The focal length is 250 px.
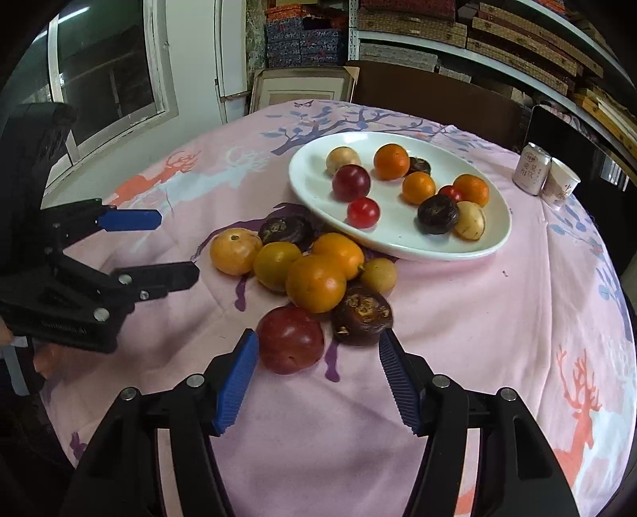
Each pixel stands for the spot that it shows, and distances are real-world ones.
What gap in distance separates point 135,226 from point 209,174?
0.545ft

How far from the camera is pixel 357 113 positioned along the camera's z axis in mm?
504

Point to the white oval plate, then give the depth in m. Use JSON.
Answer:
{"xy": [494, 235], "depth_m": 0.194}

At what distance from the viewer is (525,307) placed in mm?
169

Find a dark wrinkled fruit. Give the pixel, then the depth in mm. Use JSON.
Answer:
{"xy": [361, 315], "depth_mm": 150}

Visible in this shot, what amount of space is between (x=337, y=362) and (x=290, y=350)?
4.1 cm

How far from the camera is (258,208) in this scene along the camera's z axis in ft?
0.83

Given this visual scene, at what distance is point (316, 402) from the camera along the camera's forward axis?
0.13 metres

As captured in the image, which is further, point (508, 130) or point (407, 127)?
point (508, 130)

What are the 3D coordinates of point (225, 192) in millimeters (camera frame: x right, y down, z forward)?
(-115, -96, 272)

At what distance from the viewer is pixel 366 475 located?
100mm

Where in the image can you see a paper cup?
(561,186)

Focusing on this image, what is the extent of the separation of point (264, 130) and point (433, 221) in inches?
14.95

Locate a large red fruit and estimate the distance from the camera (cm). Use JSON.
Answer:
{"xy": [290, 339], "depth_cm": 12.4}

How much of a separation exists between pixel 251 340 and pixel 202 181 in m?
0.27

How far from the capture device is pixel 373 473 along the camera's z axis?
0.330 ft

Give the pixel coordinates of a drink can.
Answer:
(530, 169)

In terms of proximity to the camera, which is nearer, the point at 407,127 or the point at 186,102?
the point at 407,127

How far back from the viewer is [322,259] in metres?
0.15

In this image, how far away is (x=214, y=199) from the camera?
26.3 centimetres

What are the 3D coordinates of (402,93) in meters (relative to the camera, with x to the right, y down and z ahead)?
(0.394, -0.854, 0.899)
